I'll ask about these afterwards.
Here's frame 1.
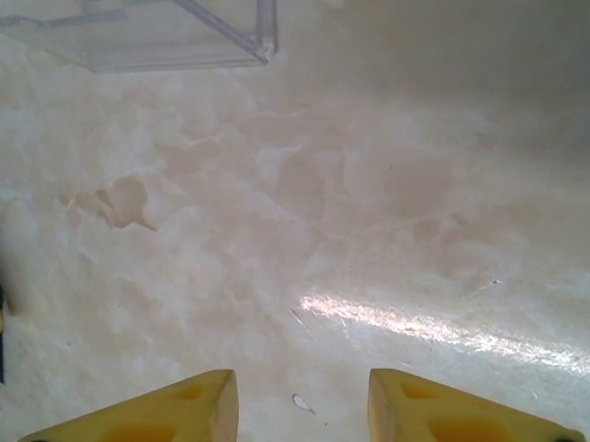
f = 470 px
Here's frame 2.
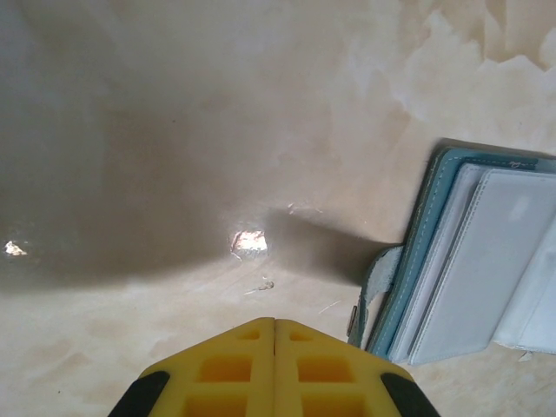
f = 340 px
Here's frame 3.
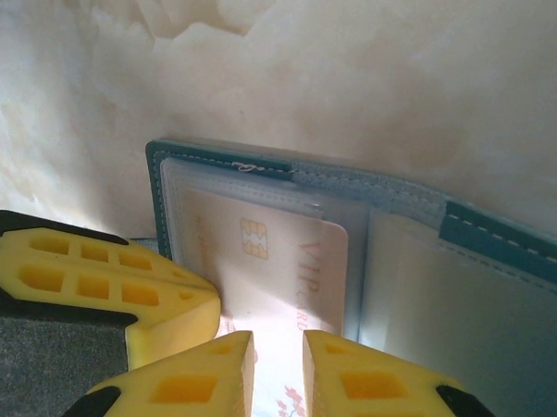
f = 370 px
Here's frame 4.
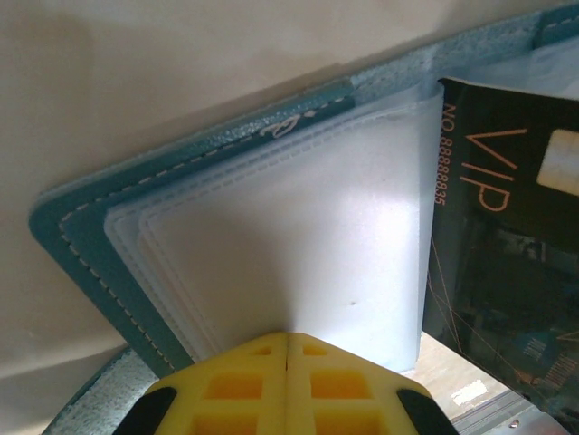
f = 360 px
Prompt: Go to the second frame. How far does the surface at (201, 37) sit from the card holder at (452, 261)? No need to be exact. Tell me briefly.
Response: roughly 12cm

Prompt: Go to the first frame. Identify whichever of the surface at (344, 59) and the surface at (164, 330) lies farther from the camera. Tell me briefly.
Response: The surface at (164, 330) sits farther back.

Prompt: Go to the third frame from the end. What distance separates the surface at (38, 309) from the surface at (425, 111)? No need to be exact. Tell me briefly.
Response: That's roughly 14cm.

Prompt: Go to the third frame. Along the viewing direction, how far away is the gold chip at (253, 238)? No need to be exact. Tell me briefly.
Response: It's 11cm away.

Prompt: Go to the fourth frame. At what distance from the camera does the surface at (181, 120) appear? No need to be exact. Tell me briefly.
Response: The camera is 6cm from the surface at (181, 120).

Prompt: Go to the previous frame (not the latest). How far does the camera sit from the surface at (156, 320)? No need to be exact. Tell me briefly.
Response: That's 9cm.

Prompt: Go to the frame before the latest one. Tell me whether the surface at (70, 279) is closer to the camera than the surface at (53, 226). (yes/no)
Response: Yes

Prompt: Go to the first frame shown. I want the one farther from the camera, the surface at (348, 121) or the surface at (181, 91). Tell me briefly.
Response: That would be the surface at (181, 91).

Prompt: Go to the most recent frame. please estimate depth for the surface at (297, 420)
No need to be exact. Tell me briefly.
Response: Roughly 6cm from the viewpoint.

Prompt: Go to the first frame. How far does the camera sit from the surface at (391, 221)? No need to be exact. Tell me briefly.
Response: I'd estimate 16cm.

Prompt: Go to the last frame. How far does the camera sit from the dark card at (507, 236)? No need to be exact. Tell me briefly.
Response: Somewhere near 7cm.

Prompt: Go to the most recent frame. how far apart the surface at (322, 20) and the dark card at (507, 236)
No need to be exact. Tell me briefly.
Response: That's roughly 6cm.

